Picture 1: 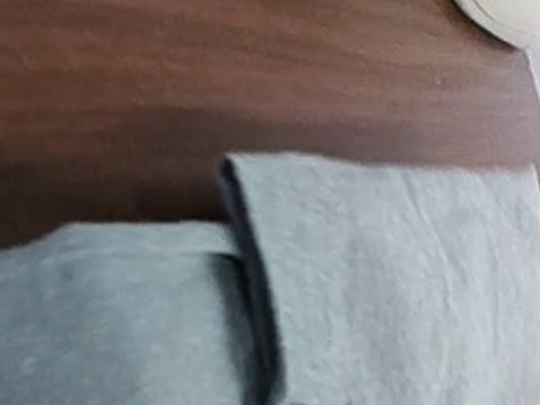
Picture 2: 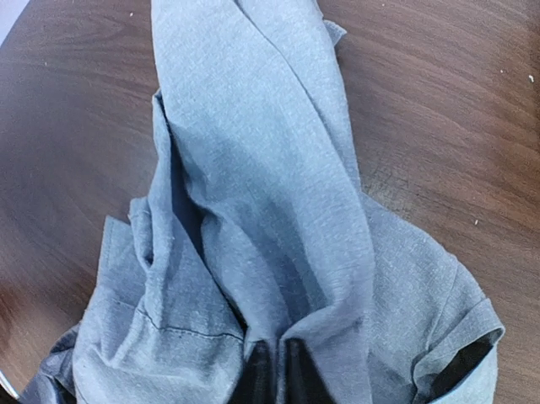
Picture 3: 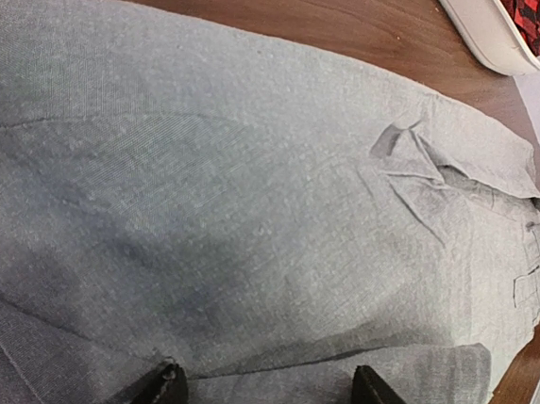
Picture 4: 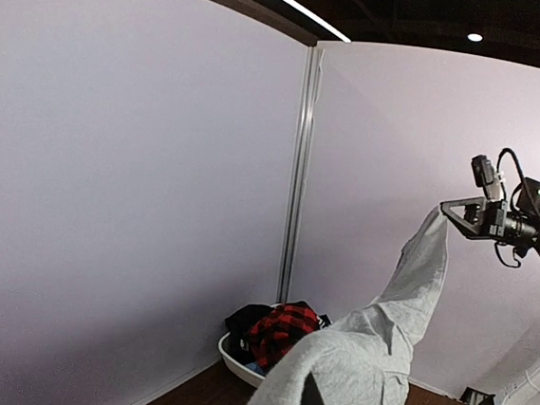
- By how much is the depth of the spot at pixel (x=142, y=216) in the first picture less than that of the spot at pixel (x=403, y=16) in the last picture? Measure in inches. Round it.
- 121 inches
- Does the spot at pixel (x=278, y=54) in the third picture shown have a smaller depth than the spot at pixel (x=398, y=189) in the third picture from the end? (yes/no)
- yes
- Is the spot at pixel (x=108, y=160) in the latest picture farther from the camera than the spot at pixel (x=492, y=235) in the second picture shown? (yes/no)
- yes
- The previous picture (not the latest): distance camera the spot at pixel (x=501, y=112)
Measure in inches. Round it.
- 14 inches
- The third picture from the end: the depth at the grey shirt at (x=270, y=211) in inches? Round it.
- 5 inches
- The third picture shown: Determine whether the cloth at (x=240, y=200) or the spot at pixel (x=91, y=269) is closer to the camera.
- the spot at pixel (x=91, y=269)
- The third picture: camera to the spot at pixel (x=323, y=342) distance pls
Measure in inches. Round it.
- 4 inches
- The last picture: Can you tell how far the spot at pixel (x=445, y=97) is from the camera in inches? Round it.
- 28 inches
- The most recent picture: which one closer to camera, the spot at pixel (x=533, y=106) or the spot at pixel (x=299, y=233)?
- the spot at pixel (x=533, y=106)
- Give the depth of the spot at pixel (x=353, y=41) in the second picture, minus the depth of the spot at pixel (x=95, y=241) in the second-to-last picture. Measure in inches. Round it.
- 4 inches
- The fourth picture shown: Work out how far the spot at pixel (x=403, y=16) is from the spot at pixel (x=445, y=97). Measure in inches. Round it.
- 133 inches
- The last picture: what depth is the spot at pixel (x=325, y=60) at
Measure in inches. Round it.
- 36 inches
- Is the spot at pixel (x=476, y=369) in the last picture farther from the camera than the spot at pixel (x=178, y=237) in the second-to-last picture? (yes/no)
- yes
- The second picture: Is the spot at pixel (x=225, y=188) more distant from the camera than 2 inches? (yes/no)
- yes
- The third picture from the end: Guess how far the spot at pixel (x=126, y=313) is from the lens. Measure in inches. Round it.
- 5 inches
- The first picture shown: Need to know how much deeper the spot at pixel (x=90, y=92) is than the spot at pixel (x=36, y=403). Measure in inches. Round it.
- 2 inches
